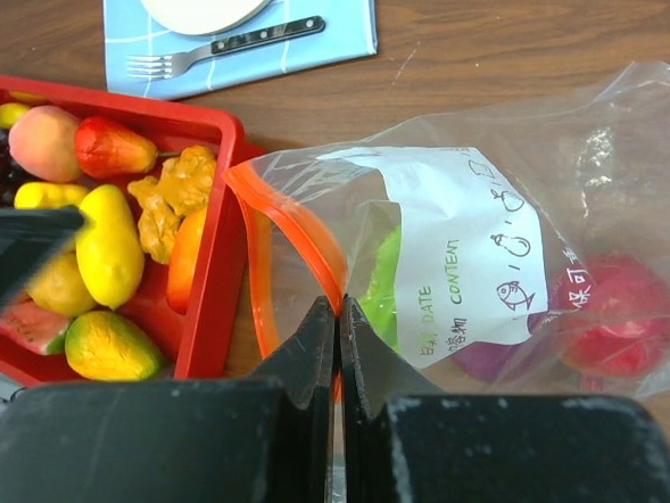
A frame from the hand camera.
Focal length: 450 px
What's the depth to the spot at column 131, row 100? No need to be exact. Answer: 38 centimetres.
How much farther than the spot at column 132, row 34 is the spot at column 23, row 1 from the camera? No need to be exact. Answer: 8 centimetres.
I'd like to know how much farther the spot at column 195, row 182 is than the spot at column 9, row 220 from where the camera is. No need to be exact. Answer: 19 centimetres.
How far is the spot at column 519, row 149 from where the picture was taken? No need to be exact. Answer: 33 centimetres.
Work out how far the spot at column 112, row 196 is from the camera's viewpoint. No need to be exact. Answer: 44 centimetres.
